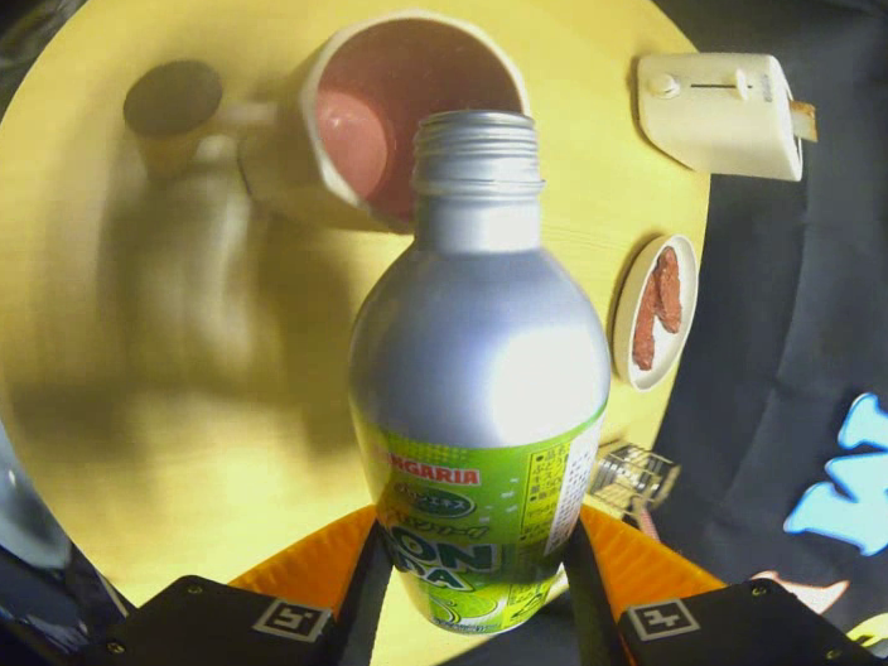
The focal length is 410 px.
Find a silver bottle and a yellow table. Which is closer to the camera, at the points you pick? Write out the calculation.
Silver bottle: at (479, 357), depth ~ 7.5 cm
Yellow table: at (167, 382), depth ~ 18.0 cm
Compare the depths: 7.5 < 18.0
Answer: silver bottle
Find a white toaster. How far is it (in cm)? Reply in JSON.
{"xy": [719, 114], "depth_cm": 28.4}
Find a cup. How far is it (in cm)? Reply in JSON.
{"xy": [387, 117], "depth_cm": 20.2}
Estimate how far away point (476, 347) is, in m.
0.075
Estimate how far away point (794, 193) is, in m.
0.515
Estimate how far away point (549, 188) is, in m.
0.320
